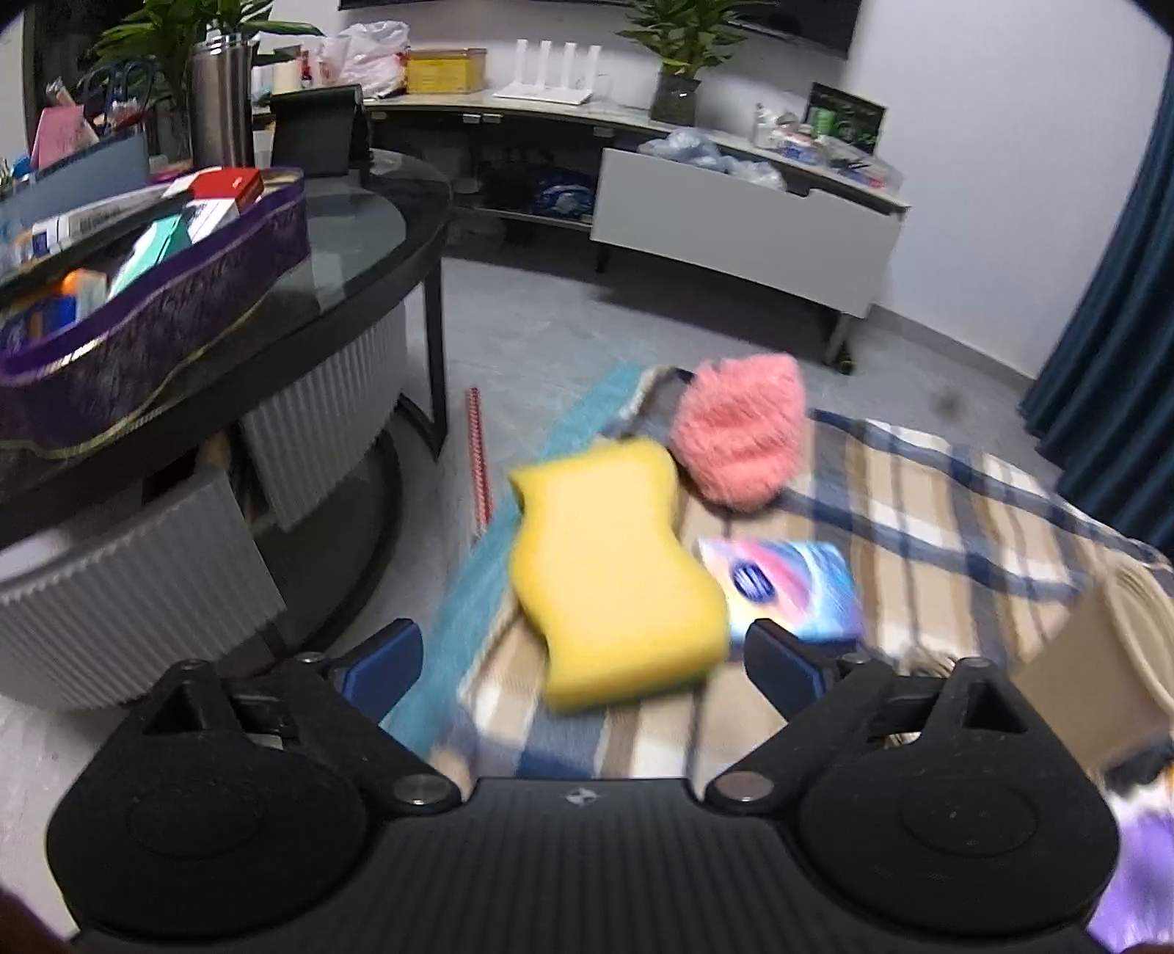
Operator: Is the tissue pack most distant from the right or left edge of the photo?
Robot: left
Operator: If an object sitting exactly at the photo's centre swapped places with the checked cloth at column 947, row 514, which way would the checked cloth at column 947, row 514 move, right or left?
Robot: left
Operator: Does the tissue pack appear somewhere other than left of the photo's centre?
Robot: yes
